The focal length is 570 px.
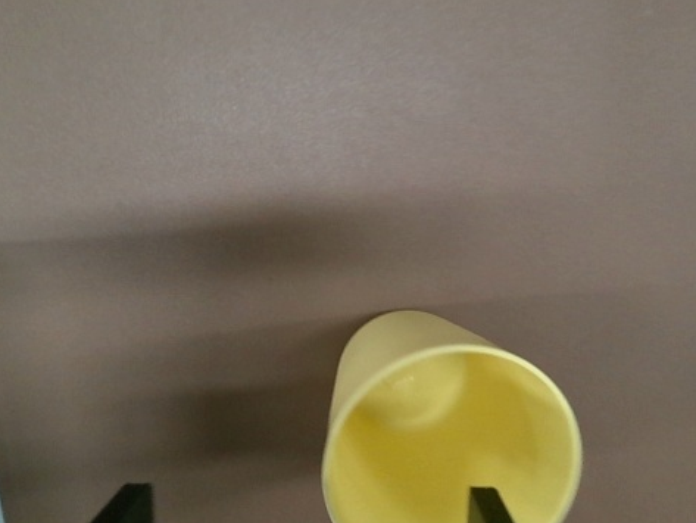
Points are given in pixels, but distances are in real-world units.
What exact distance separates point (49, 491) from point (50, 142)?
0.485 feet

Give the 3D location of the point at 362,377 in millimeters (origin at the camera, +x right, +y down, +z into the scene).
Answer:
(4, 34, 164)

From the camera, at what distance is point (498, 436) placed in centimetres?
21.1

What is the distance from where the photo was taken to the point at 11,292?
0.228 metres

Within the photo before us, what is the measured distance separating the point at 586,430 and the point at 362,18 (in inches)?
8.11

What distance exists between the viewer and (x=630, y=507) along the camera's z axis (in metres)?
0.270

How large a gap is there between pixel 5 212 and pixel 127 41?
0.082 m

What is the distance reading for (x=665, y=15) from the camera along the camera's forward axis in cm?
23.5

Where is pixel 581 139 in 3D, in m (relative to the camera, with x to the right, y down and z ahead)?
(0.098, -0.051, 0.239)

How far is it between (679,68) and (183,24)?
0.661ft

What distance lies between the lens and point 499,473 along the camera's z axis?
202 millimetres

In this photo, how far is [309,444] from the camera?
250mm

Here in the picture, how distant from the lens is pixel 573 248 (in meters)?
0.247

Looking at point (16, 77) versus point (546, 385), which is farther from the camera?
point (16, 77)

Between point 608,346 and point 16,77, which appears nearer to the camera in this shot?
point 16,77

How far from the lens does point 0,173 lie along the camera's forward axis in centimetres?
22.0

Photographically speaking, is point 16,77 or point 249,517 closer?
point 16,77
